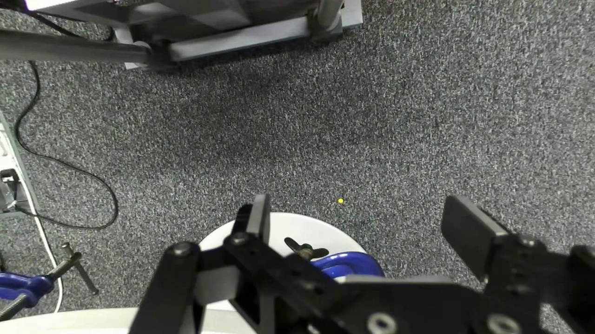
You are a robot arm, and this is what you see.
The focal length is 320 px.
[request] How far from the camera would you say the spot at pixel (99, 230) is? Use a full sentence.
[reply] In this image, the depth of the spot at pixel (99, 230) is roughly 1056 mm.
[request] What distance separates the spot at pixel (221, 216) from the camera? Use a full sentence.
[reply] The spot at pixel (221, 216) lies at roughly 1014 mm from the camera.
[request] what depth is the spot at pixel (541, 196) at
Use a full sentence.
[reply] The camera sees the spot at pixel (541, 196) at a depth of 933 mm.
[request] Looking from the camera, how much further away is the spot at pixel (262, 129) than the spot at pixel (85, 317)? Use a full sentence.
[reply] Depth-wise, the spot at pixel (262, 129) exceeds the spot at pixel (85, 317) by 672 mm.
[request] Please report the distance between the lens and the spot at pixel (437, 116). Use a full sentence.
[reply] From the lens, the spot at pixel (437, 116) is about 885 mm away.
